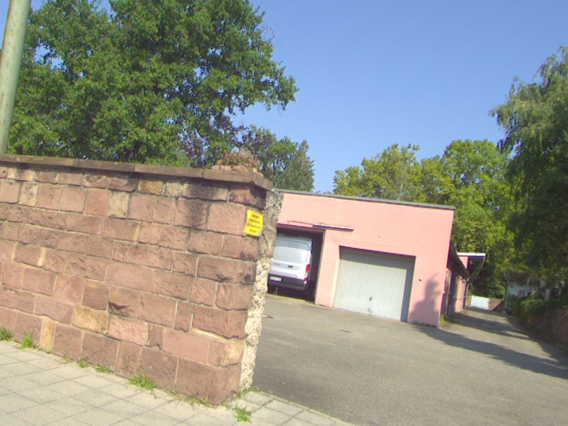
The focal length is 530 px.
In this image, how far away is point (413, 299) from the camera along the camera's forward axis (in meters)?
19.0

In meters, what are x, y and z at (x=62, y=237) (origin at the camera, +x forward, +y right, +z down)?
(5.23, -2.30, 0.24)

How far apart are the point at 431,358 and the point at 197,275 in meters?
7.36

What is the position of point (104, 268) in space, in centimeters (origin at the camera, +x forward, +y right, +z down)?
(498, -175, 52)

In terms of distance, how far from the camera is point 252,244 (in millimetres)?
4692

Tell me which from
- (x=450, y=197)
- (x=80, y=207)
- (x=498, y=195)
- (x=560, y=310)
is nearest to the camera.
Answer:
(x=80, y=207)

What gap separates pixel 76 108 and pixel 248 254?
22.6 m

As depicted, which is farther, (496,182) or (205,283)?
(496,182)

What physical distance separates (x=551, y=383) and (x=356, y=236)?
10394 mm

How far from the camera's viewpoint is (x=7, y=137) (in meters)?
7.72

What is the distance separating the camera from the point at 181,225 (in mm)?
4737

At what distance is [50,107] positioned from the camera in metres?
24.6

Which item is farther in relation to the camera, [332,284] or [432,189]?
[432,189]

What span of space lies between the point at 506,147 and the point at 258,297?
94.2 feet

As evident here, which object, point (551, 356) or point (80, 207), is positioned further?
point (551, 356)

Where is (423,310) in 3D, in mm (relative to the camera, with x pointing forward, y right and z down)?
(18906, 4764, 3261)

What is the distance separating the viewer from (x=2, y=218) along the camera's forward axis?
219 inches

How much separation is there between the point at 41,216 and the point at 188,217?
1.83 metres

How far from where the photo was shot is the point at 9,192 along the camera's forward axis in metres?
5.60

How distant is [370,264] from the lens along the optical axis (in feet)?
66.0

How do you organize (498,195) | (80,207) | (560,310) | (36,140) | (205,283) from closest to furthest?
(205,283) → (80,207) → (36,140) → (560,310) → (498,195)

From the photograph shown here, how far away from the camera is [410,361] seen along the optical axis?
31.4 feet

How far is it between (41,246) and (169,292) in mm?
1733
